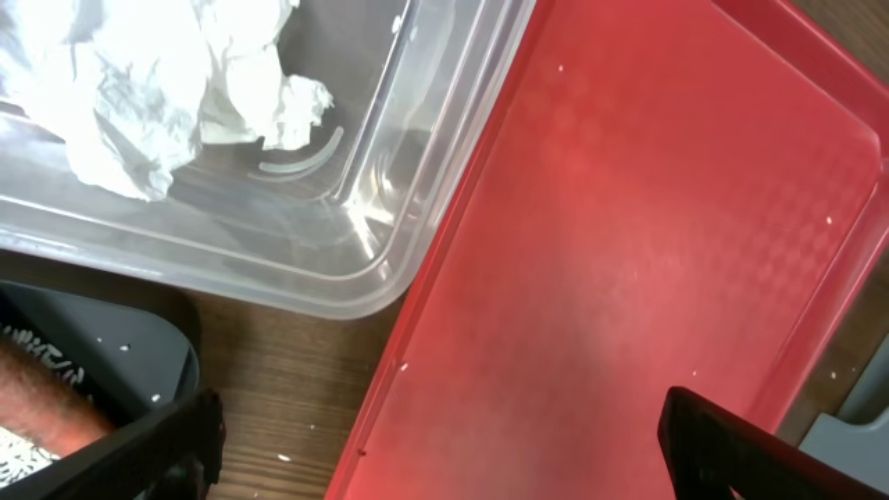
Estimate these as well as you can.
### How does the arm need to move the fingertips, in the gripper frame, to reach the rough orange-brown carrot stick, in centimetres? Answer in JSON. Positive means right and down and forward.
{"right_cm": -16.2, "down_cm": 6.8, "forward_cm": 6.3}

